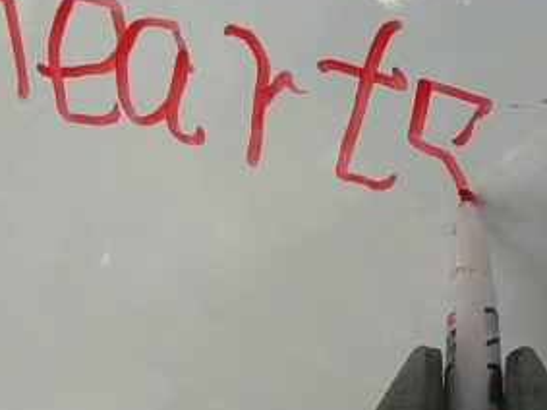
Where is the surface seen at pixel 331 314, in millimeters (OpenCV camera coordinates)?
(16, 29, 224)

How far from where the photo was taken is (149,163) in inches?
8.91

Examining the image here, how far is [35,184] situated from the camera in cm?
24.9

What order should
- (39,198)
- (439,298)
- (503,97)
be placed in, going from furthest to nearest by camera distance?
(39,198) > (439,298) > (503,97)

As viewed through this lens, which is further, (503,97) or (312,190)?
(312,190)

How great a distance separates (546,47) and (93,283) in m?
0.151

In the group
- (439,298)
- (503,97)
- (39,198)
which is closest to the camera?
(503,97)

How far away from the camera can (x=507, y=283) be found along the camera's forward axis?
0.193 meters

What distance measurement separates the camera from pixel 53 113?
0.762 ft

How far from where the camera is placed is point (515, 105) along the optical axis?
173 mm

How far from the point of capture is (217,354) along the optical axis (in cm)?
25.1

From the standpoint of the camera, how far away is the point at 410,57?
17.8cm

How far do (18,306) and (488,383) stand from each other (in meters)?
0.196

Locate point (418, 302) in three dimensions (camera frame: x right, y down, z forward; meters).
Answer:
(0.037, 0.025, 0.209)

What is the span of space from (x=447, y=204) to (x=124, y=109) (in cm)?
8.4

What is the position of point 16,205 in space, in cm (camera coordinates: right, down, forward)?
(-6.9, 0.1, 25.7)

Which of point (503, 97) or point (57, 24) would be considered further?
point (57, 24)

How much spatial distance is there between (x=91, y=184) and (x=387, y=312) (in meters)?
0.086

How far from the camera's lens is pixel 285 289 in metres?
0.226

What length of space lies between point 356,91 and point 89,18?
6.6cm

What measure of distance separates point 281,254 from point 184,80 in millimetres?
49

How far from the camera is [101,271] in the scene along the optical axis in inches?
10.04

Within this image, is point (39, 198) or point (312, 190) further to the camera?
point (39, 198)
